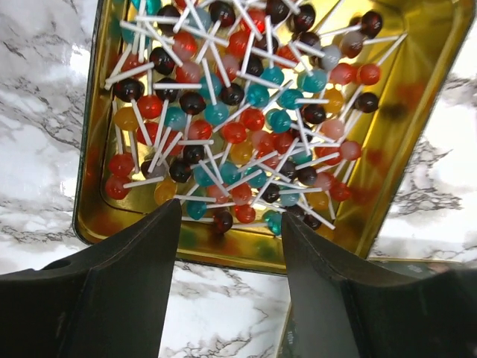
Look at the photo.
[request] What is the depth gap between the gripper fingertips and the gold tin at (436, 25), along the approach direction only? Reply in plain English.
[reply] The along-axis distance from the fingertips to the gold tin at (436, 25) works out to 8.7 cm.
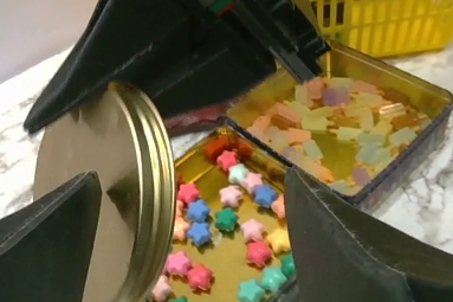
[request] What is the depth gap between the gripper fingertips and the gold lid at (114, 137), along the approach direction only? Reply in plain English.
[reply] The along-axis distance from the fingertips to the gold lid at (114, 137) works out to 1.4 cm.
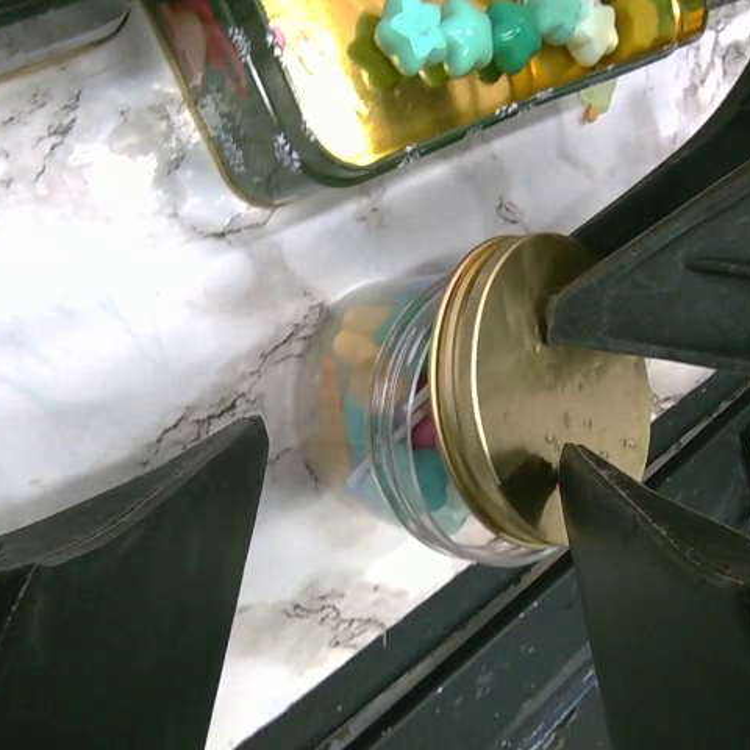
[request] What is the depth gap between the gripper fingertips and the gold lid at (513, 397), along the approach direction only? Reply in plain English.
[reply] The along-axis distance from the fingertips to the gold lid at (513, 397) works out to 1.0 cm.
